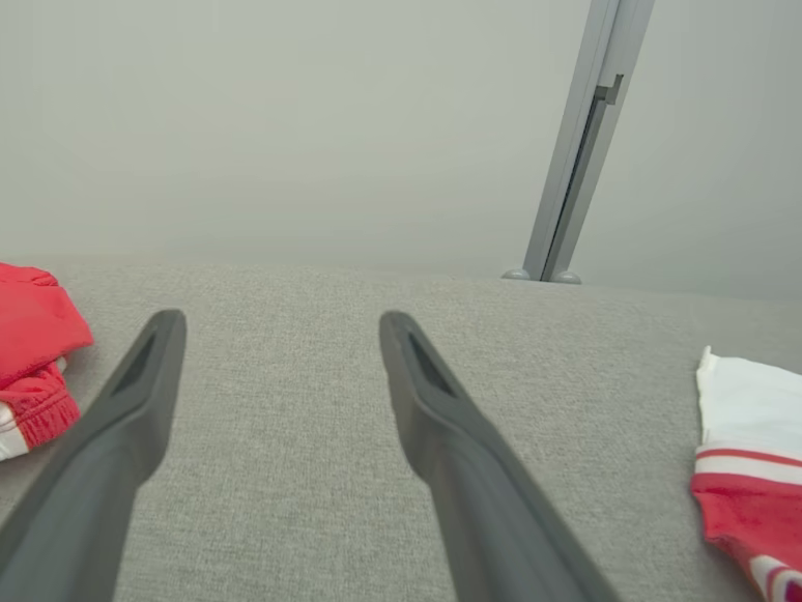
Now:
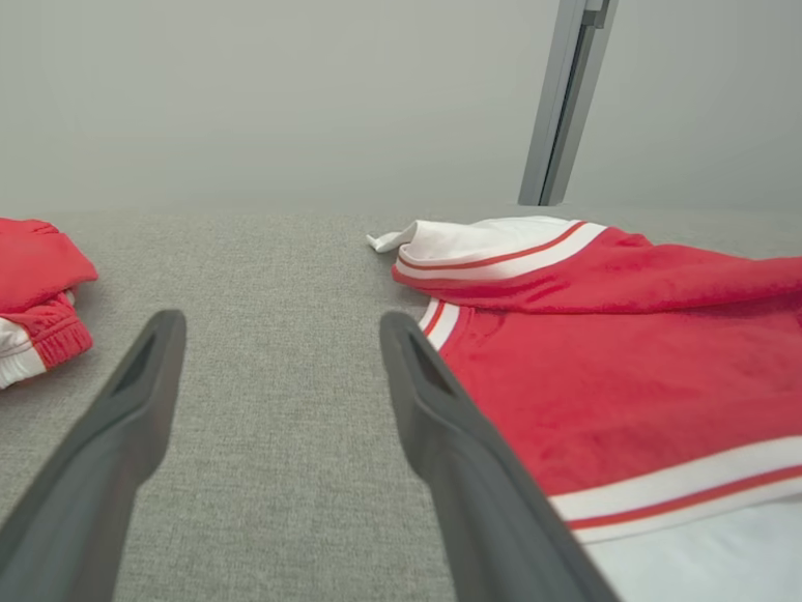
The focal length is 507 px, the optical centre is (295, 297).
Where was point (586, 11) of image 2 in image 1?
[599, 87]
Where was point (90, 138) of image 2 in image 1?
[98, 176]
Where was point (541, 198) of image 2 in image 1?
[544, 270]
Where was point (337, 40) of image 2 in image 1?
[350, 100]
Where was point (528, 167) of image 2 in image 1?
[533, 238]
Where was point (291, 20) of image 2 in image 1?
[307, 77]
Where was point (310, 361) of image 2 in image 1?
[307, 453]
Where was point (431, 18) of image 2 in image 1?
[445, 84]
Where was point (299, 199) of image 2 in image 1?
[303, 250]
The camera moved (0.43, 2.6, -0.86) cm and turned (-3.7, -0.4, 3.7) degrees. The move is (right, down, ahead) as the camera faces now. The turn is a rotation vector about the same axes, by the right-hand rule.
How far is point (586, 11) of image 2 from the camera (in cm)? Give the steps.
Match in image 1: (599, 87)
Lens distortion: too large to triangulate
Depth ≈ 58.6 cm
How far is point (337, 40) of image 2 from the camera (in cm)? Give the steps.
Match in image 1: (350, 100)
Lens distortion: small
With the camera's turn undone = (350, 100) rotated by (3.7, 0.4, -3.7) degrees = (341, 58)
Shift in y = 58 - 40 = 18 px
Pixels from centre = 58 - 297 = -239 px
Depth = (focal length · move down - pixels from centre · move ahead) / shift = (507 · 2.6 - (-239) · (-0.86)) / 18 = (1318.2 - 205.54) / 18 = 1112.66 / 18 = 61.8 cm
